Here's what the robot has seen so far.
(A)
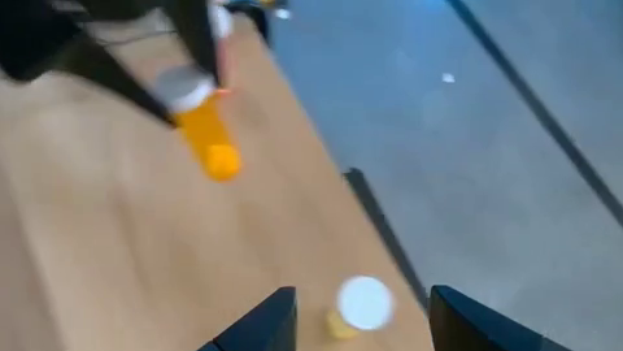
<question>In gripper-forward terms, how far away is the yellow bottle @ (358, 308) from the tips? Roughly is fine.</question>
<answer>approx. 0.08 meters</answer>
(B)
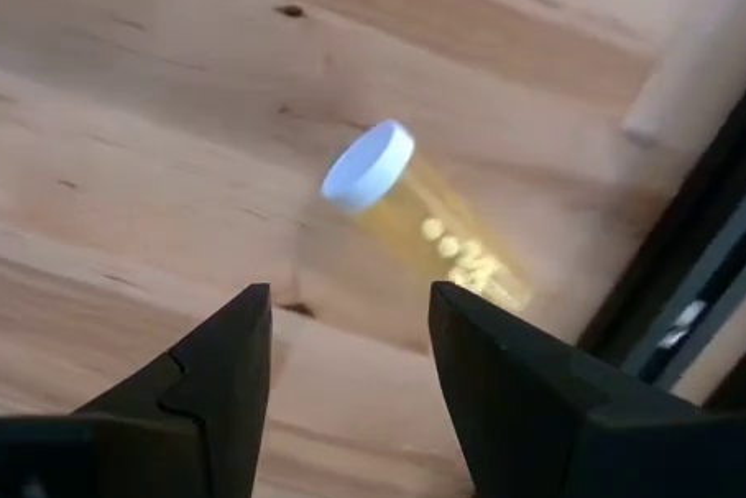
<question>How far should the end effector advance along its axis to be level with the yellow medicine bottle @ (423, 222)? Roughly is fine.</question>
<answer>approx. 0.05 meters</answer>
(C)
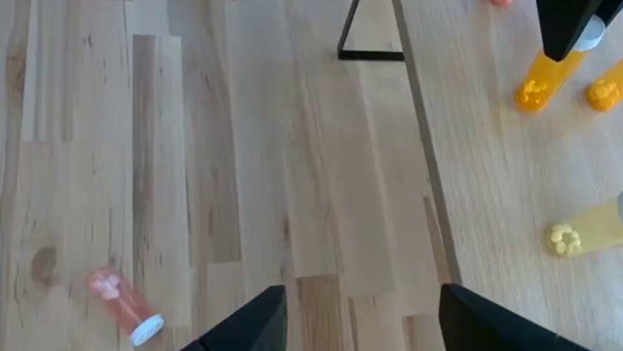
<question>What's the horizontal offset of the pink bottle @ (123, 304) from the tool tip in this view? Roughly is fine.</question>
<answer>left by 0.17 meters</answer>
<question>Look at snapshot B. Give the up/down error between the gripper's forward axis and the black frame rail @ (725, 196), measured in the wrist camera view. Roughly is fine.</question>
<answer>up by 0.01 meters</answer>
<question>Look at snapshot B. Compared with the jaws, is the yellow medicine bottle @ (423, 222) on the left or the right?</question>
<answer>right</answer>
